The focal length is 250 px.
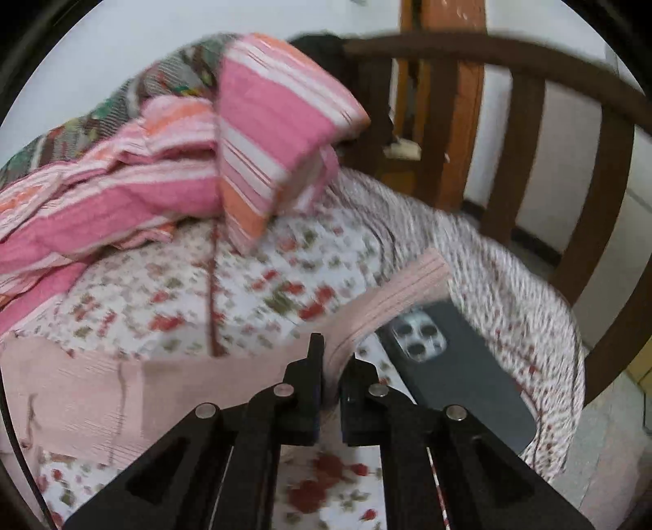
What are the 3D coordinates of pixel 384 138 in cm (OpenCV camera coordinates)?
(8.8, -22.8, 36.1)

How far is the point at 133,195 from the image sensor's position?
258 millimetres

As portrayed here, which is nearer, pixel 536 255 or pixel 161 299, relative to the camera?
pixel 161 299

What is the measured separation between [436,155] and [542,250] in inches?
75.40

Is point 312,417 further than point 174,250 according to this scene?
No

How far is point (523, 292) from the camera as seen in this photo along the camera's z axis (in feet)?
0.620

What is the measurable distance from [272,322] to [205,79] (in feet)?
1.312

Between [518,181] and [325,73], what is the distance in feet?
0.840

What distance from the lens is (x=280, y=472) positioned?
10.9 cm

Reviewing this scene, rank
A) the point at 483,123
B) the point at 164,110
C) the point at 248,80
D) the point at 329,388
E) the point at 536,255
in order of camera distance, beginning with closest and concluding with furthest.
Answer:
the point at 329,388
the point at 248,80
the point at 164,110
the point at 483,123
the point at 536,255

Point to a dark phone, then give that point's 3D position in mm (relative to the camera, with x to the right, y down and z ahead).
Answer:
(461,367), at (94, 65, 156)

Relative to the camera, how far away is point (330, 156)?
0.384 meters

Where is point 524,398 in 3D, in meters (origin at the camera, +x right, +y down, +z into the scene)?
(0.144, 0.090, 0.129)

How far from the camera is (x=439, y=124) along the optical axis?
262 millimetres

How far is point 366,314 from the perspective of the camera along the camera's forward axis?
94 mm

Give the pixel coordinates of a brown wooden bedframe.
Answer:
(526,135)

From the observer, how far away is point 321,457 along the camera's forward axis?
118 millimetres

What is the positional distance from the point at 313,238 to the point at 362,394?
0.242 meters

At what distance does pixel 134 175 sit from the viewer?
0.818 ft
